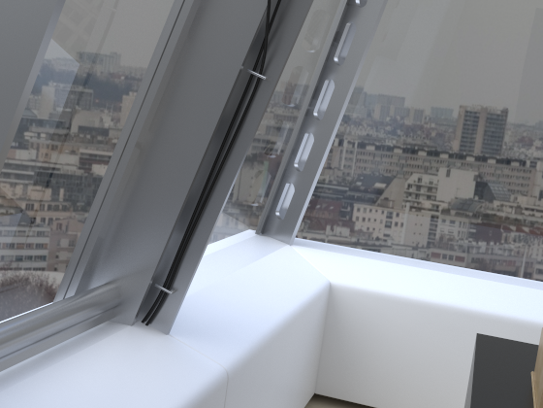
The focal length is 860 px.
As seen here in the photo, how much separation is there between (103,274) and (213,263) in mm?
1203

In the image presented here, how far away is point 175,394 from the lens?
2318mm

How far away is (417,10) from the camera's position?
4.24 meters

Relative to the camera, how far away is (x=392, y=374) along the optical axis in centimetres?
425

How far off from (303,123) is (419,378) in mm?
1426

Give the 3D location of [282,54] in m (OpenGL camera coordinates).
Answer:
(0.03, 0.44, -2.52)

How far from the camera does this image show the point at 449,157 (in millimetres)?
4453

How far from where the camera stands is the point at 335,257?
4538mm

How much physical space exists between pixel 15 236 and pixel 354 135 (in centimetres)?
270

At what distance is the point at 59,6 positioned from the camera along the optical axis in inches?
48.6

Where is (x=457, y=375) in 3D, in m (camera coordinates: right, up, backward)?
(0.89, -0.82, -4.16)

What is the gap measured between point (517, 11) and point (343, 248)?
1.54 meters

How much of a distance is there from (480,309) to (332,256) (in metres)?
0.82

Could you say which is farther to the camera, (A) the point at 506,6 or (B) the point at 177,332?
(A) the point at 506,6

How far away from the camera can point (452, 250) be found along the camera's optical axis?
4622 millimetres

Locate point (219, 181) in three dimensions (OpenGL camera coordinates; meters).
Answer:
(-0.16, 0.07, -2.60)

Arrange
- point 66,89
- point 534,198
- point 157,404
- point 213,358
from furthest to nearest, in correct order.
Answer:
1. point 534,198
2. point 213,358
3. point 157,404
4. point 66,89

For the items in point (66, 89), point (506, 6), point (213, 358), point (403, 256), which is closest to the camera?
point (66, 89)

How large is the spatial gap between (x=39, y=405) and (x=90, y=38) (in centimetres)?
86

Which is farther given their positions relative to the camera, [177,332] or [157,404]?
[177,332]

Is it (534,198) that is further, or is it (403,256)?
(403,256)

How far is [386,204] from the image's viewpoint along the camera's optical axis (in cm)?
464

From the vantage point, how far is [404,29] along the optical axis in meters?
4.29
